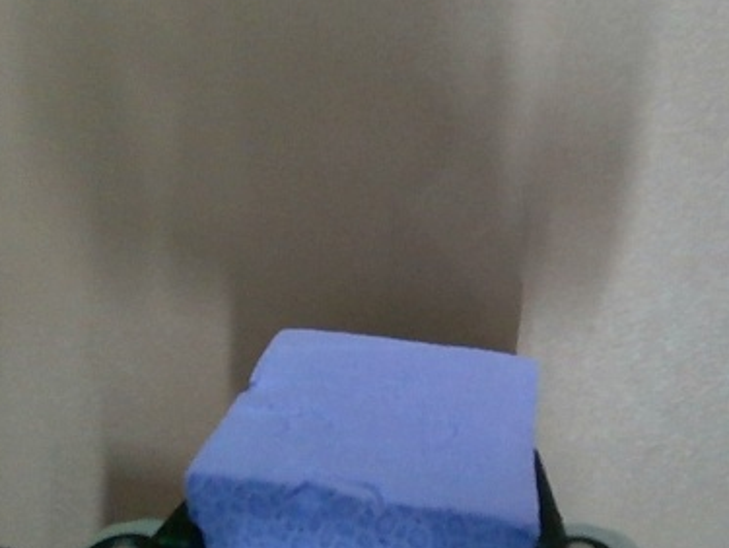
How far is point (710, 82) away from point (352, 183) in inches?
3.31

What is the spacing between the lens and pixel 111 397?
213 mm

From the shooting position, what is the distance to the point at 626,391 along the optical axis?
181 millimetres

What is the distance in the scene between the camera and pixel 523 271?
0.177 metres

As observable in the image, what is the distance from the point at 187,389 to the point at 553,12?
0.133 meters

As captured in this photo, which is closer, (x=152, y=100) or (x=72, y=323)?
(x=152, y=100)

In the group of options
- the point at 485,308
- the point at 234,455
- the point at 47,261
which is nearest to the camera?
the point at 234,455

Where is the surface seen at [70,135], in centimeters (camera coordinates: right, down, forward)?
(-7.3, -3.5, 19.2)

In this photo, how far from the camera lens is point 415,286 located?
7.27 inches

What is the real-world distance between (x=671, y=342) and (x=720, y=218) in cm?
3.2

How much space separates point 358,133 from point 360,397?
66 mm

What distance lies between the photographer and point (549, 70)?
0.533 ft

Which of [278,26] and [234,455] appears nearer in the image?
[234,455]

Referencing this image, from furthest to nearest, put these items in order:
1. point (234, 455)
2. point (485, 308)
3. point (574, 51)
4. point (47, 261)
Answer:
1. point (47, 261)
2. point (485, 308)
3. point (574, 51)
4. point (234, 455)

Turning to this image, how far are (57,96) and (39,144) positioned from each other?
14 millimetres

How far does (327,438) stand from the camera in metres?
0.130

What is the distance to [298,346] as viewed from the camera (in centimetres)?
15.7

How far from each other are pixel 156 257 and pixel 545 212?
99mm

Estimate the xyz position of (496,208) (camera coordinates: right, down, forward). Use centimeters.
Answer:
(3.1, -1.5, 17.4)

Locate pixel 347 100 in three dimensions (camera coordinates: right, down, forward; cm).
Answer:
(-0.4, -4.1, 17.4)

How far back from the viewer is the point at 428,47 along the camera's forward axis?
167 mm

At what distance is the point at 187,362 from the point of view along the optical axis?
0.673 feet
